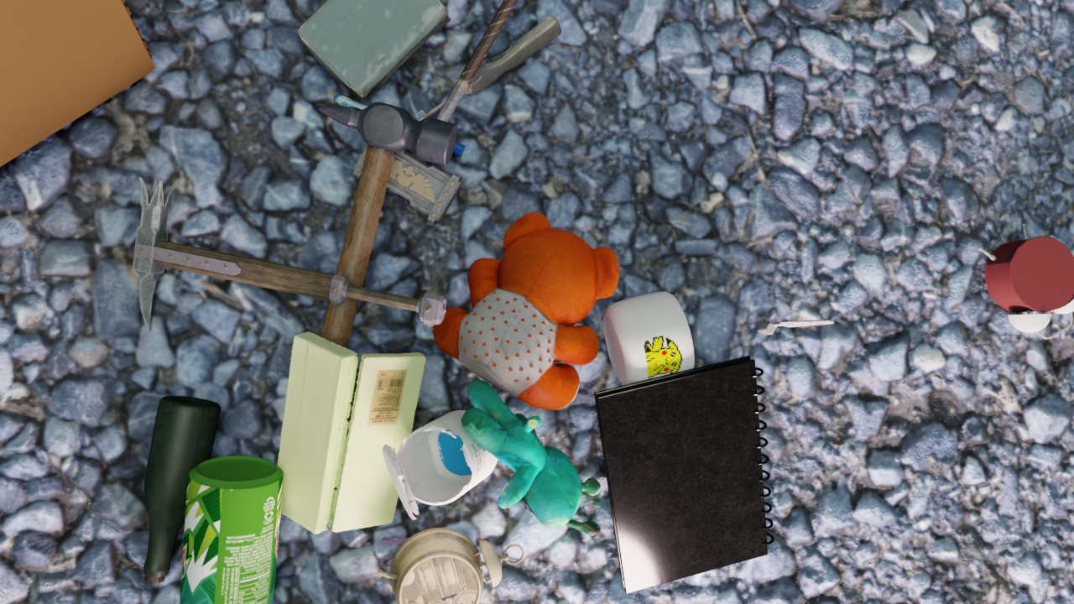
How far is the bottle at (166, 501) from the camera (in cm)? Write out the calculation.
Edge pixels: (193, 397), (152, 583)
Physical size across the line of sight ≈ 18.2 cm
Size in the image = √((193 - 152)² + (583 - 397)²) = 190 px
Focal length ≈ 770 px
Depth = focal length × physical size / size in the image = 770 × 18.2 / 190 = 73.8 cm
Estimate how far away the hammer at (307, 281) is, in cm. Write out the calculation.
Edge pixels: (139, 297), (447, 301)
Physical size across the line of sight ≈ 29.1 cm
Size in the image = √((447 - 139)² + (301 - 297)²) = 308 px
Depth = focal length × physical size / size in the image = 770 × 29.1 / 308 = 72.8 cm
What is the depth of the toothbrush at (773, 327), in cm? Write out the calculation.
Edge pixels: (759, 327), (833, 324)
Physical size across the line of sight ≈ 7.2 cm
Size in the image = √((833 - 759)² + (327 - 324)²) = 74 px
Depth = focal length × physical size / size in the image = 770 × 7.2 / 74 = 74.9 cm
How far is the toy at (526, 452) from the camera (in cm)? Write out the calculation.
Edge pixels: (467, 389), (598, 531)
Physical size across the line of sight ≈ 18.7 cm
Size in the image = √((598 - 467)² + (531 - 389)²) = 193 px
Depth = focal length × physical size / size in the image = 770 × 18.7 / 193 = 74.6 cm
